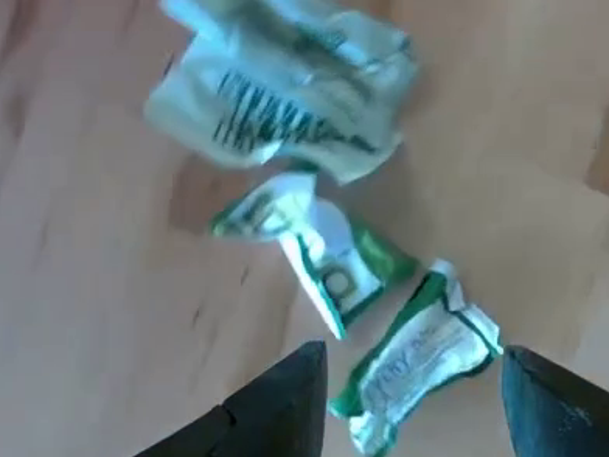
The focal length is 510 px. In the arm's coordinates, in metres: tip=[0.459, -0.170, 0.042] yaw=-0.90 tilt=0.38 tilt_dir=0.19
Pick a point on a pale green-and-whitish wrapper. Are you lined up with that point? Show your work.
Pale green-and-whitish wrapper: at (437, 348)
Where the gripper would land: (400, 356)
Gap right in the image ≈ 0.010 m
Gap up in the image ≈ 0.001 m
Image right, in the arm's axes = (cos(yaw), sin(yaw)) = (cos(-0.90), sin(-0.90)) = (0.622, -0.783)
Image up, in the arm's axes = (-sin(yaw), cos(yaw)) = (0.783, 0.622)
Move = gap right · image right + gap up · image up = 0.010 · (0.622, -0.783) + 0.001 · (0.783, 0.622) = (0.007, -0.007) m
Goal = tip + move = (0.459, -0.170) + (0.007, -0.007) = (0.466, -0.177) m
Distance to move = √(0.007² + (-0.007)²) = 0.010 m
Lined up (within 0.02 m)? 0.010 < 0.02, so yes
